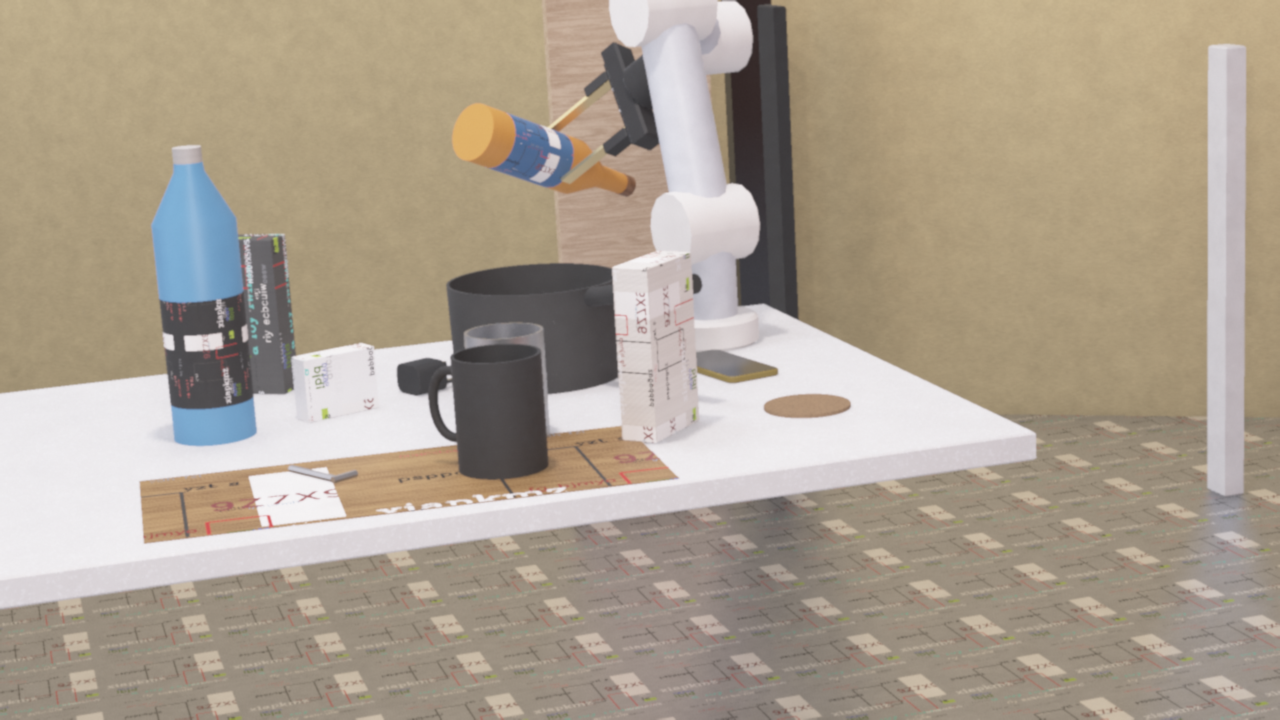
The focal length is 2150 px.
<question>Give me the depth of the bottle near <202, 309>.
A: 20 ft
B: 7 ft
C: 14 ft
D: 10 ft</question>
<answer>B</answer>
<question>Give me the depth of pixel <199, 442>.
A: 20 ft
B: 12 ft
C: 7 ft</question>
<answer>C</answer>
<question>Give me the depth of the box near <335, 382>.
A: 8 ft
B: 4 ft</question>
<answer>A</answer>
